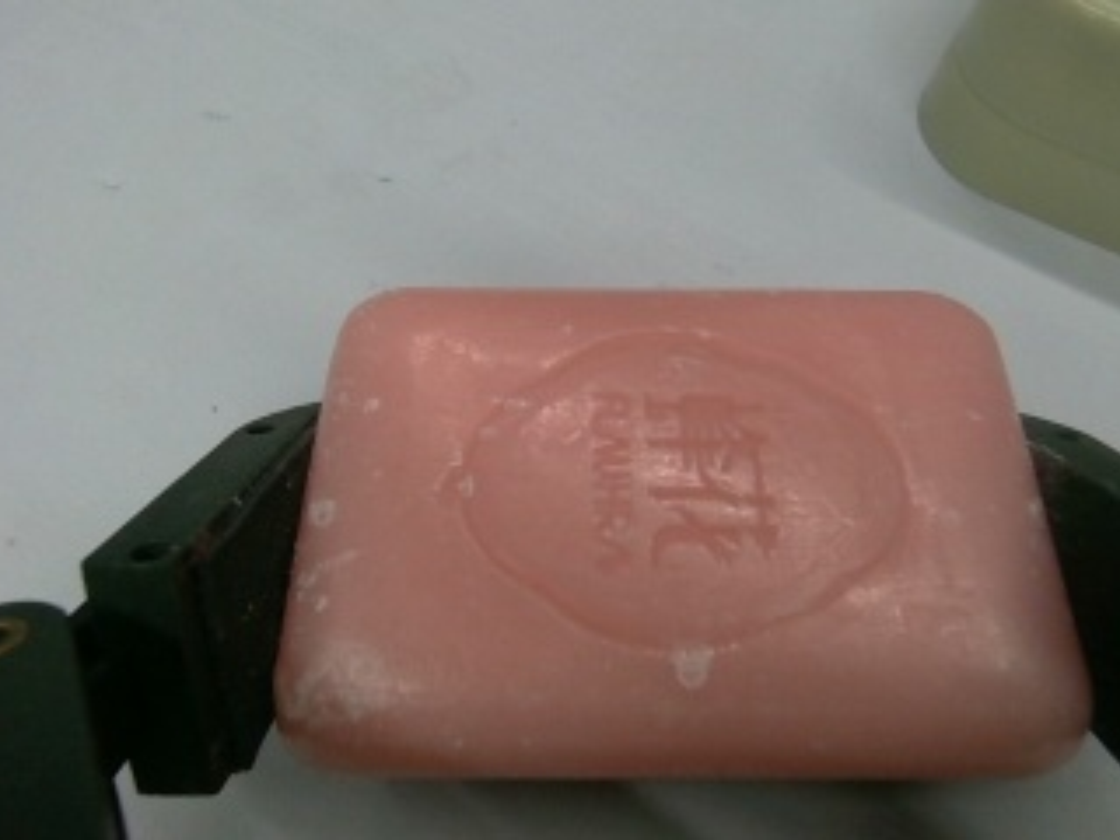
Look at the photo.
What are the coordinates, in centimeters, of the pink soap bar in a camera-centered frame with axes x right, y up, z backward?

(0.8, -1.3, -6.7)

